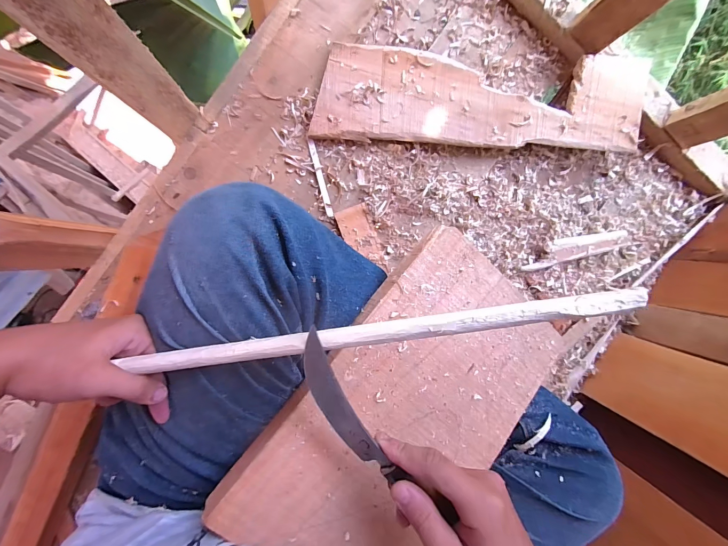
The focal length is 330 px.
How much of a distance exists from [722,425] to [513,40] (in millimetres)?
555

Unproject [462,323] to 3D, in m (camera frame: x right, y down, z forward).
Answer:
(0.060, 0.031, 0.199)

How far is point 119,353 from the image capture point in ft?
0.832

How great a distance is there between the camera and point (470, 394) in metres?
0.323

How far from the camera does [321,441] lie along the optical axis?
278 millimetres

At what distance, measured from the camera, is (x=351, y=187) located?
472mm

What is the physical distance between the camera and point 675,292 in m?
0.545

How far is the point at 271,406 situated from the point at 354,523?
125 millimetres

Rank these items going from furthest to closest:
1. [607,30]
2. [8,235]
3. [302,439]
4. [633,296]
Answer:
[607,30] → [8,235] → [302,439] → [633,296]

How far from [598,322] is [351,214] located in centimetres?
43.2

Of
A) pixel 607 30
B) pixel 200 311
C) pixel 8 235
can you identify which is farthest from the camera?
pixel 607 30

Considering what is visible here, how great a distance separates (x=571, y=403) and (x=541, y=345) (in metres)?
0.256

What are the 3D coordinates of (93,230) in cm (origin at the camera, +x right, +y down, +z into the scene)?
(-34.0, -5.3, 41.3)

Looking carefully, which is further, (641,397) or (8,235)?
(641,397)

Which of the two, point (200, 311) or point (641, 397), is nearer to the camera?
point (200, 311)

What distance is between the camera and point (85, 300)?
1.447 ft

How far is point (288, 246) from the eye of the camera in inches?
9.76

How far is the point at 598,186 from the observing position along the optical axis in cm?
52.3

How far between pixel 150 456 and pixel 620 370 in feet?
2.003

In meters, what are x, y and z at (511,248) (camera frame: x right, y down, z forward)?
(0.229, -0.038, 0.510)

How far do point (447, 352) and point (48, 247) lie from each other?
1.426 feet

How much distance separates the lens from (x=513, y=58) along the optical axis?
483 millimetres
